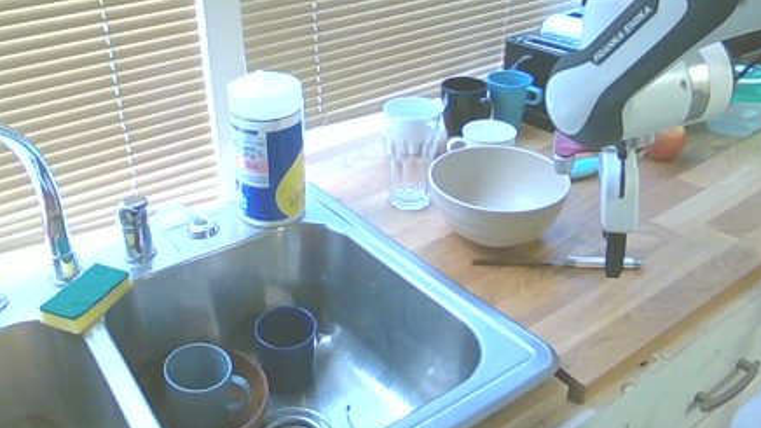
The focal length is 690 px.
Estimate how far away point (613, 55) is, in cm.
60.4
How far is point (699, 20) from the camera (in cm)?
51.9
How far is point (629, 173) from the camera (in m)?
0.745
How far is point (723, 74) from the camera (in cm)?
65.4
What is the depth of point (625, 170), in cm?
74.9
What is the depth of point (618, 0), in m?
0.722
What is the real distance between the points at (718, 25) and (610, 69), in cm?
10.4
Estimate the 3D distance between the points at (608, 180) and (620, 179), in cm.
1.8
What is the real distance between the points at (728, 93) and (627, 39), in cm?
15.7
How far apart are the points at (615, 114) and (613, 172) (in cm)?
14.0
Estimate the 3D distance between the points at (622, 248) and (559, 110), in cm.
24.9
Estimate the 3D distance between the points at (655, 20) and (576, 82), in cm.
10.9
